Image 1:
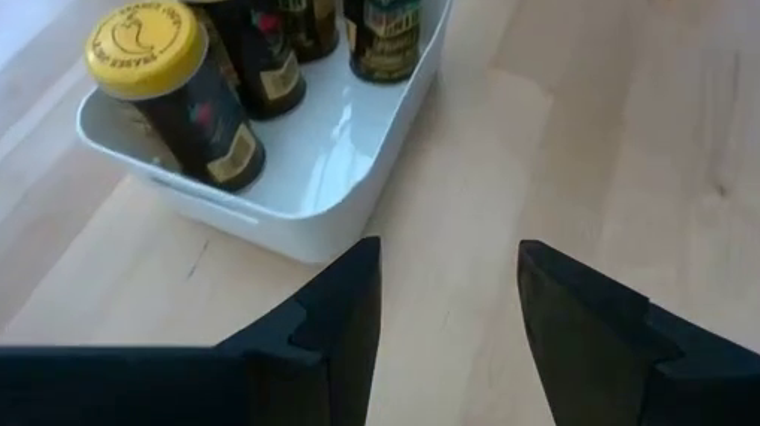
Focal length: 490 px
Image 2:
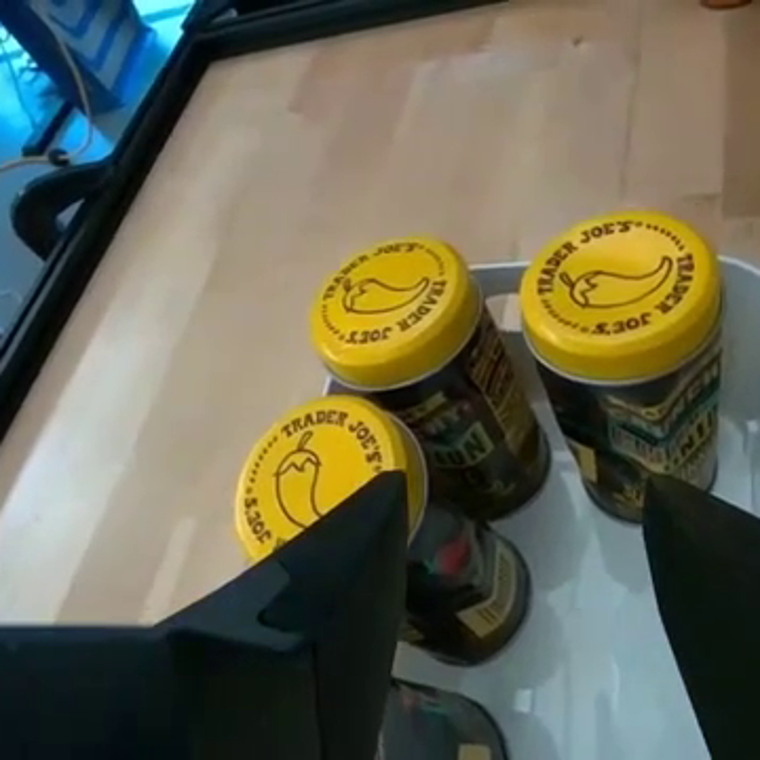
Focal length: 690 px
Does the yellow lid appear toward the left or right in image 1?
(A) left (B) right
(A) left
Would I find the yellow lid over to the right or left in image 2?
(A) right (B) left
(A) right
